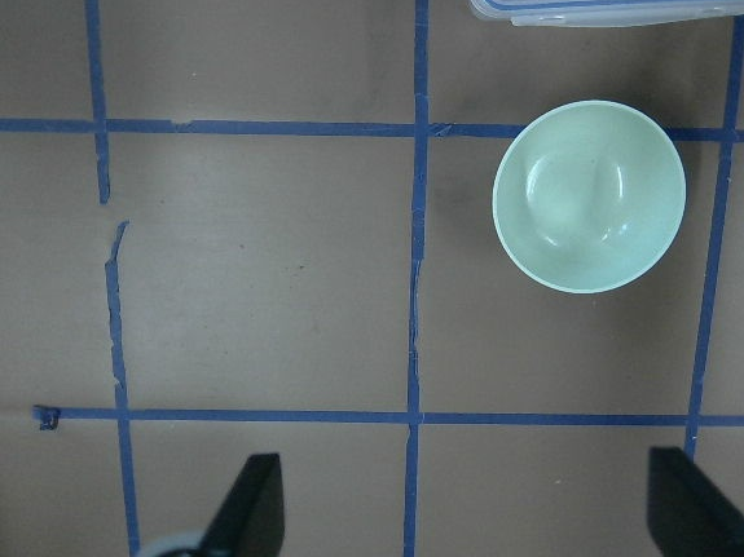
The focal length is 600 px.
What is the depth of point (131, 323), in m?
0.49
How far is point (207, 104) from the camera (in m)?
0.46
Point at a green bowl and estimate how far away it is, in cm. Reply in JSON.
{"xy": [588, 198], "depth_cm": 47.0}
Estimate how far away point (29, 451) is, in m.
0.51
